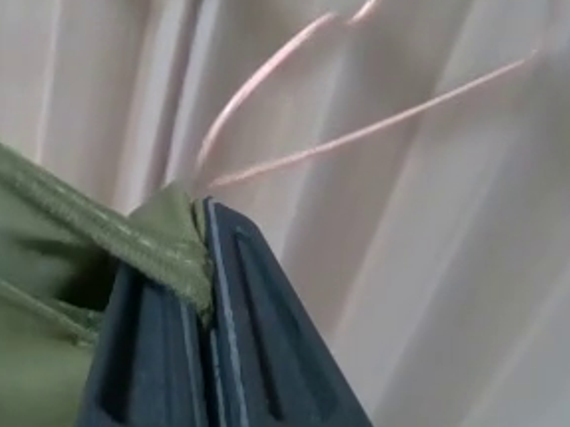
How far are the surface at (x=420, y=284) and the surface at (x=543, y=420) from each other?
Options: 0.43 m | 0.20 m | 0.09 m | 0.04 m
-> 0.20 m
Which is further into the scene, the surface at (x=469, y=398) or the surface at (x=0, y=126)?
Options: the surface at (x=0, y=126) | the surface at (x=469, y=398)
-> the surface at (x=0, y=126)
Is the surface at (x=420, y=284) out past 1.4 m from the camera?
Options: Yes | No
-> No
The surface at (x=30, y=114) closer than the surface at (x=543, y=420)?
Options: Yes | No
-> No
